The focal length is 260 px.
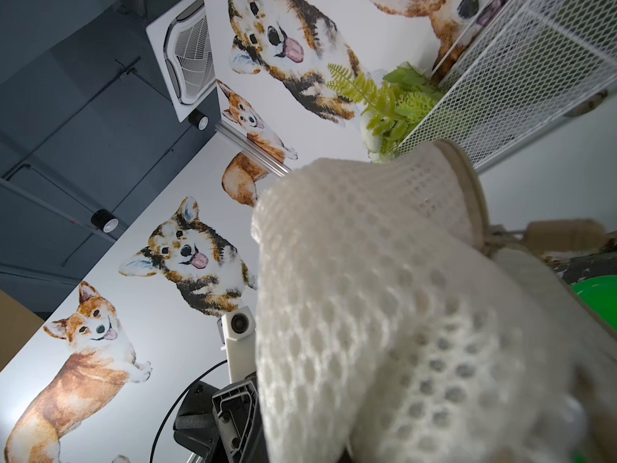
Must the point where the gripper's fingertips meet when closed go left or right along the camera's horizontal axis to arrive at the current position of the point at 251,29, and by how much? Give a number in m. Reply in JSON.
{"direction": "left", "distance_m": 0.124}

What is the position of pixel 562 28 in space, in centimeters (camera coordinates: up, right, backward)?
(16.6, 22.4, -23.7)

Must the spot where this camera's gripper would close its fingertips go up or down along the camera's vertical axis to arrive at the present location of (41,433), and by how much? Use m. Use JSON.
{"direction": "down", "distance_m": 0.419}

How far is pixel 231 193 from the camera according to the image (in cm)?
88.6

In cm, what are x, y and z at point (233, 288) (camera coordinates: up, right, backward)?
(-16.8, -23.8, -80.5)

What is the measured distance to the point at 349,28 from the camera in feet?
1.505

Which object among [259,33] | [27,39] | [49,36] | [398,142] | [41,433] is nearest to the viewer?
[398,142]

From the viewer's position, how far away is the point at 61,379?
656 mm

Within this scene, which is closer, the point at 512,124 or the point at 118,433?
the point at 512,124

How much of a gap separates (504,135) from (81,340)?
101.7cm

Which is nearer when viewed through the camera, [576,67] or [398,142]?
[576,67]

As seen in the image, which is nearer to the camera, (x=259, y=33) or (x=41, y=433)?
(x=259, y=33)

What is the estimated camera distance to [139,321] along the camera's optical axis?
72.7cm

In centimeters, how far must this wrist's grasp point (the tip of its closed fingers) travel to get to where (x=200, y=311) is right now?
76.7

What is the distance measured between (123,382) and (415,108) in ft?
2.952

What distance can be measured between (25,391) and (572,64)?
1.172 meters

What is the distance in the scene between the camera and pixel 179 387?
2.324 ft

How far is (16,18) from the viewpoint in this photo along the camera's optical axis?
152.0cm

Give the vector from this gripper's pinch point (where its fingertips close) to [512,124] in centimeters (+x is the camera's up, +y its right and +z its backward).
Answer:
(17.3, 25.0, -22.9)

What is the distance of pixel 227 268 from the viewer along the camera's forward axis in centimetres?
81.7

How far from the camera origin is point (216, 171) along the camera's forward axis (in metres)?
0.896

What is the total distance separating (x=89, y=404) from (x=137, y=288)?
0.290m

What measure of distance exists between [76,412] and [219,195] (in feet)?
2.185

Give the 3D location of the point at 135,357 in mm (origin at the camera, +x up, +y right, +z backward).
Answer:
(-327, -483, -703)

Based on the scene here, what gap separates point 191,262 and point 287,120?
1.625ft

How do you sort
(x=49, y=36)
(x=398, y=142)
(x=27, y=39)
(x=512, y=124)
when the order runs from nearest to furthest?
(x=512, y=124), (x=398, y=142), (x=27, y=39), (x=49, y=36)

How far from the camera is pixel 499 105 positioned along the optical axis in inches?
12.43
